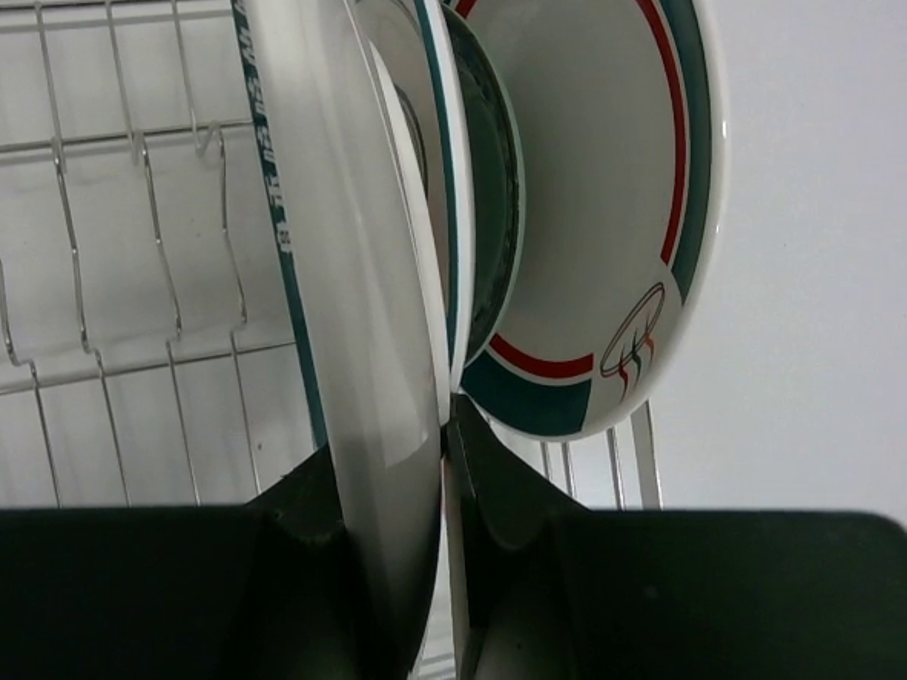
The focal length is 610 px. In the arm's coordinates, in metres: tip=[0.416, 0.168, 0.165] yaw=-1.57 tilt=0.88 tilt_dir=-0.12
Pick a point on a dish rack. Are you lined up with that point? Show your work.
Dish rack: pixel (111, 350)
Going straight down, the gripper lands at: (415, 406)
Gap right in the image ≈ -0.133 m
Gap up in the image ≈ 0.010 m
Image right, in the arm's axes = (cos(yaw), sin(yaw)) = (cos(-1.57), sin(-1.57)) = (0.001, -1.000)
Image up, in the arm's axes = (-sin(yaw), cos(yaw)) = (1.000, 0.001)
Move = gap right × image right + gap up × image up = -0.133 × (0.001, -1.000) + 0.010 × (1.000, 0.001) = (0.010, 0.133) m
Goal = tip + move = (0.416, 0.168) + (0.010, 0.133) = (0.426, 0.301) m
Distance to move = √(0.010² + 0.133²) = 0.133 m
Lined up (within 0.02 m)? 0.133 ≥ 0.02, so no
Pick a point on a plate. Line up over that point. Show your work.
Plate: pixel (326, 143)
Going straight down, the gripper lands at: (415, 406)
Gap right in the image ≈ -0.020 m
Gap up in the image ≈ 0.042 m
Image right, in the arm's axes = (cos(yaw), sin(yaw)) = (cos(-1.57), sin(-1.57)) = (0.001, -1.000)
Image up, in the arm's axes = (-sin(yaw), cos(yaw)) = (1.000, 0.001)
Move = gap right × image right + gap up × image up = -0.020 × (0.001, -1.000) + 0.042 × (1.000, 0.001) = (0.042, 0.020) m
Goal = tip + move = (0.416, 0.168) + (0.042, 0.020) = (0.458, 0.188) m
Distance to move = √(0.042² + 0.020²) = 0.047 m
Lined up before moving (within 0.02 m)? 0.047 ≥ 0.02, so no
